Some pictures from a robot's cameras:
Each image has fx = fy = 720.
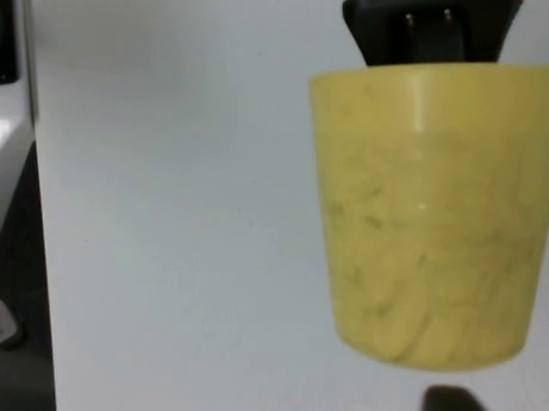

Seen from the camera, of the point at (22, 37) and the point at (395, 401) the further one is the point at (22, 37).
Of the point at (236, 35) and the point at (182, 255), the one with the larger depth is the point at (236, 35).
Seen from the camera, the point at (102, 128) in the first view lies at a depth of 47.0 cm.
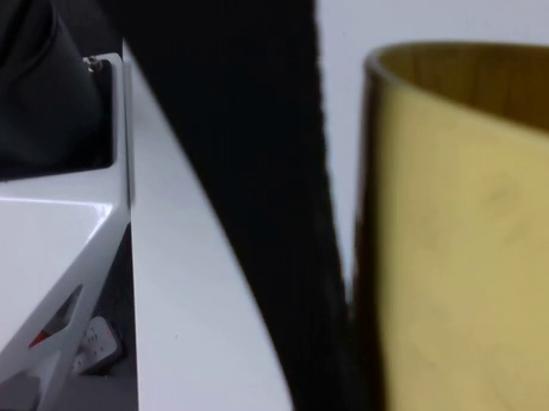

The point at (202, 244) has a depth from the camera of 44.7 cm.
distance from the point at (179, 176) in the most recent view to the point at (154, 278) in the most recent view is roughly 7.1 cm
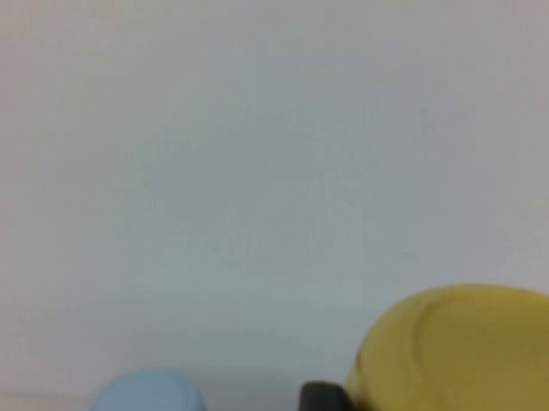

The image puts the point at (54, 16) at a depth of 36.8 cm.
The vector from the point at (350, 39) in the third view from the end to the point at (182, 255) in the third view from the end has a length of 18.8 cm.
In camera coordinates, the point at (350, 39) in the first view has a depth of 49.4 cm.
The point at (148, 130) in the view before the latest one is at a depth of 48.9 cm.
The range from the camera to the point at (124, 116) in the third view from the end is 47.3 cm.
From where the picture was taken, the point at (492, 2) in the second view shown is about 49.2 cm away.
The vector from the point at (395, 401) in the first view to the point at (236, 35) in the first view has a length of 26.4 cm.
